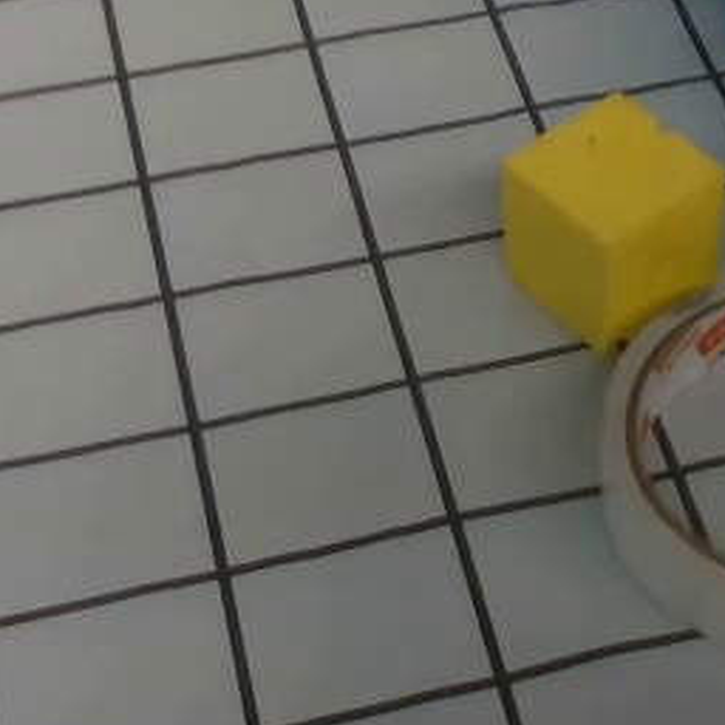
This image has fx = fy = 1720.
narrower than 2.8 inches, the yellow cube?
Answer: yes
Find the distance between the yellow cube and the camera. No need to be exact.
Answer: approximately 15 inches
